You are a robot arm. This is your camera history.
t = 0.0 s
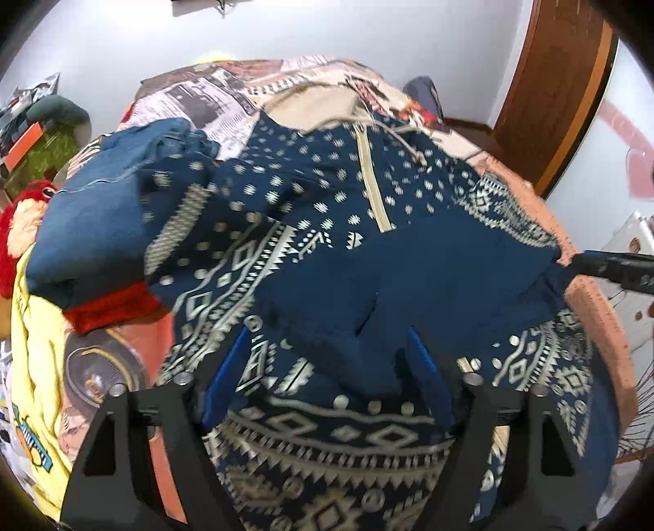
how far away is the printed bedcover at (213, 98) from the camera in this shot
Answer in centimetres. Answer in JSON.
{"estimate_cm": 40.9}

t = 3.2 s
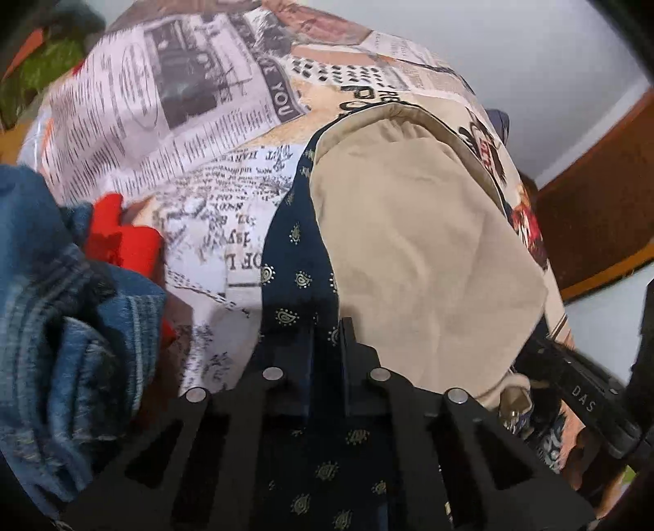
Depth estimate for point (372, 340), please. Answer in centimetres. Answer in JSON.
{"estimate_cm": 12.6}

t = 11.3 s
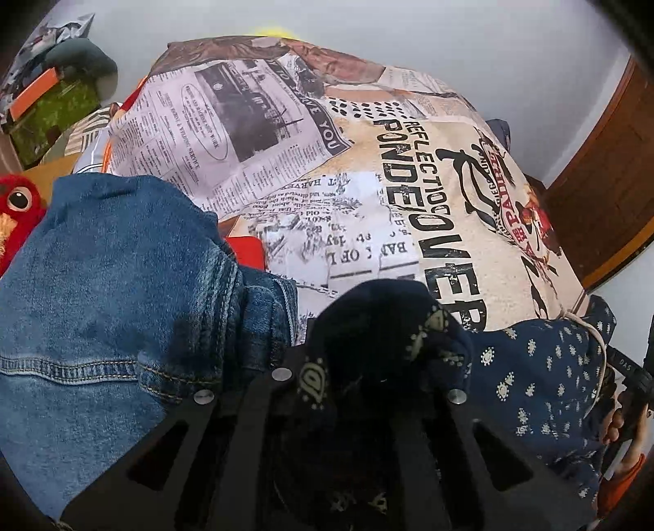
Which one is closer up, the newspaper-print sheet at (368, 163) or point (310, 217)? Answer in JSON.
{"estimate": "point (310, 217)"}

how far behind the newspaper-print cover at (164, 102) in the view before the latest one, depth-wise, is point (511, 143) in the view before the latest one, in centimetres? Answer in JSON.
{"estimate_cm": 98.8}

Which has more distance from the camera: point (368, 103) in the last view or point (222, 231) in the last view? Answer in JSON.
{"estimate": "point (368, 103) in the last view"}

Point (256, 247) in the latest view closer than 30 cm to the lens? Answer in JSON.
{"estimate": true}

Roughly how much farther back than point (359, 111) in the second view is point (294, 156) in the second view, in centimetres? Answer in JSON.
{"estimate_cm": 3.0}

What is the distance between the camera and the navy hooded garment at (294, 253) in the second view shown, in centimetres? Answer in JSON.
{"estimate_cm": 12.2}

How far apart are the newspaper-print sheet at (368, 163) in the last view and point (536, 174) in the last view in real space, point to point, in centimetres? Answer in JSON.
{"estimate_cm": 197.1}

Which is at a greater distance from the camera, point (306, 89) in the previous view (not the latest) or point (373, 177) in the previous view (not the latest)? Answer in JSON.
{"estimate": "point (306, 89) in the previous view (not the latest)"}

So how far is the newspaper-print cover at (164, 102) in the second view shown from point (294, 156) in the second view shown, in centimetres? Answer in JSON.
{"estimate_cm": 14.7}

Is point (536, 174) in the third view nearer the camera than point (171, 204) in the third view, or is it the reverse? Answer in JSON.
{"estimate": "point (171, 204) in the third view"}

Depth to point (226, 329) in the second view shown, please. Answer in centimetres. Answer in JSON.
{"estimate_cm": 13.6}

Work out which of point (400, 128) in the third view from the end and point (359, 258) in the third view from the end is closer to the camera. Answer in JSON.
{"estimate": "point (359, 258) in the third view from the end"}

